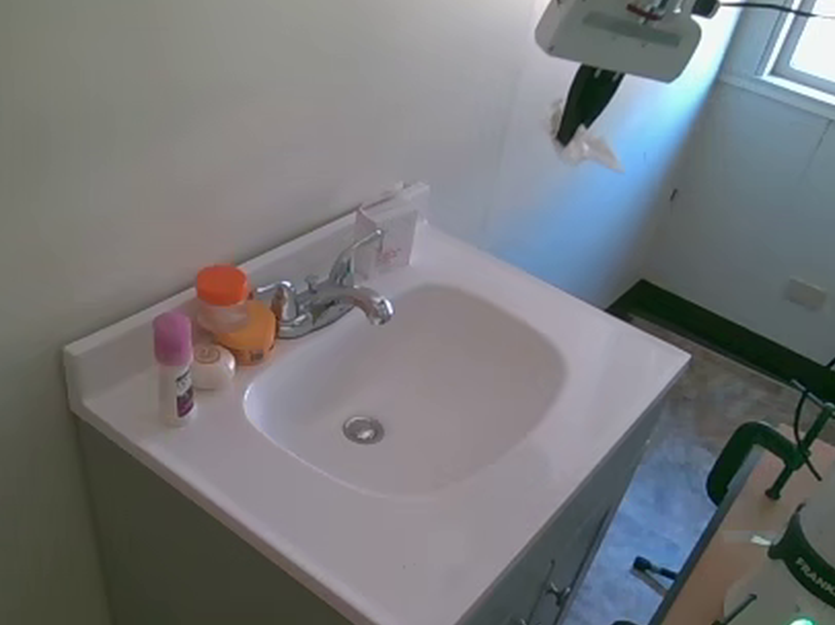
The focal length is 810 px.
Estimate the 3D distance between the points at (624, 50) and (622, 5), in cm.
5.3
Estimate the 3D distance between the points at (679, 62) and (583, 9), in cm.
16.3
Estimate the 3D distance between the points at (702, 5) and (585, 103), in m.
0.151
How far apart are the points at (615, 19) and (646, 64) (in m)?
0.077
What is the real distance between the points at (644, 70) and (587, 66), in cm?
7.1
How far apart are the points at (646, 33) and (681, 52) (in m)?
0.059
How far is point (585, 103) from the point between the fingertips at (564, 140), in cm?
5.5
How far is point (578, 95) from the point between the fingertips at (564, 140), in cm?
6.1
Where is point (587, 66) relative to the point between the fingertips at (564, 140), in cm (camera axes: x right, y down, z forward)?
0.9, -5.6, -7.6
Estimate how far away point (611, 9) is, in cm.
84.5
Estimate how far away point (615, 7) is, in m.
0.844
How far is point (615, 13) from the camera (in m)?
0.851
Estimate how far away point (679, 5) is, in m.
0.844
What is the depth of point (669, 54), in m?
0.914
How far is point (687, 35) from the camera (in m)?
0.902
